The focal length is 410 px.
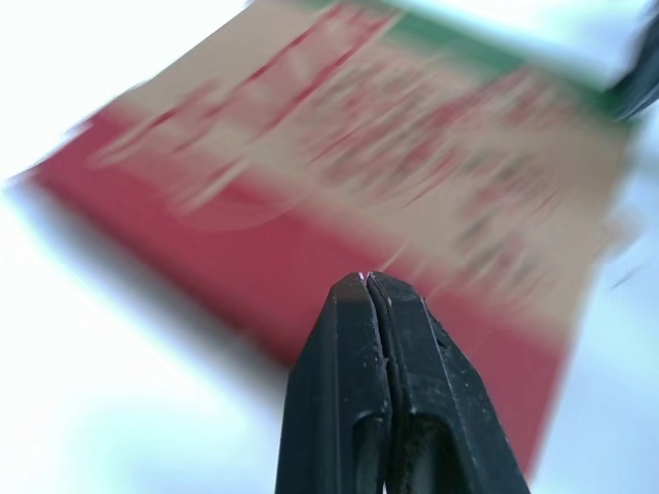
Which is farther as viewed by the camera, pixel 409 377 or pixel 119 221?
pixel 119 221

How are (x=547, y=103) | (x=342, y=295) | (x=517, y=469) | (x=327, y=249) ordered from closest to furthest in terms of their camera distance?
(x=517, y=469), (x=342, y=295), (x=327, y=249), (x=547, y=103)

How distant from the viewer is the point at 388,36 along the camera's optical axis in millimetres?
213

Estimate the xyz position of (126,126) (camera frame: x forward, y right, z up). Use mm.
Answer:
(169, -86, 51)

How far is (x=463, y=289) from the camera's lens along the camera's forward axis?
12.9 cm

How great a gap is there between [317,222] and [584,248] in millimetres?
94

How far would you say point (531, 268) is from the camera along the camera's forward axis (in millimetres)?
135

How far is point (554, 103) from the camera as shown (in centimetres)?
19.7

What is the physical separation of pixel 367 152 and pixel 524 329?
0.088 m

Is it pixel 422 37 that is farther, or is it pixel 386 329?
pixel 422 37

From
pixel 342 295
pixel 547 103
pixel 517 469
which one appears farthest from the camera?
pixel 547 103

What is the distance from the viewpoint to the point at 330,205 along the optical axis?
0.486ft

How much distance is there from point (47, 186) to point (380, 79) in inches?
6.12

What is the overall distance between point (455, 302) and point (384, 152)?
69 mm

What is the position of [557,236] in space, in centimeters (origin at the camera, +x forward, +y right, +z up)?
(14.4, 8.0, 0.4)

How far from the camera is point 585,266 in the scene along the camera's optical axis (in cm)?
13.9

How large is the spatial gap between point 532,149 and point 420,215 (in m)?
0.064

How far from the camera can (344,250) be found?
137 millimetres

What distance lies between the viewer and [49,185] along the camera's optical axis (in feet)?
0.554

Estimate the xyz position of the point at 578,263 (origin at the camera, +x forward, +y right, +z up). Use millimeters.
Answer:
(139, 84, -5)

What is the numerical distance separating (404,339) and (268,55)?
186 mm

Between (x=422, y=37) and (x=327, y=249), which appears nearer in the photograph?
(x=327, y=249)

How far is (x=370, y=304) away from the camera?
2.91 inches
